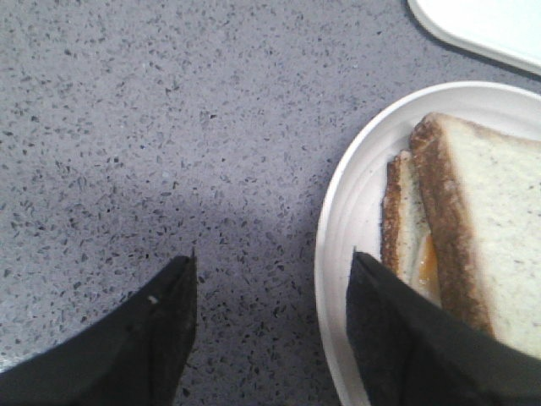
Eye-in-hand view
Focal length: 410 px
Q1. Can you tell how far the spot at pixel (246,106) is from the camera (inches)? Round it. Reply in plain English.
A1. The distance from the camera to the spot at pixel (246,106) is 8 in.

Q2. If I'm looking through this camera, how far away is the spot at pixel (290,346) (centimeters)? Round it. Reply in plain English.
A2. Along the camera's viewing axis, the spot at pixel (290,346) is 17 cm out.

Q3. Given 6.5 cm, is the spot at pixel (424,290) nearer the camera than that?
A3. No

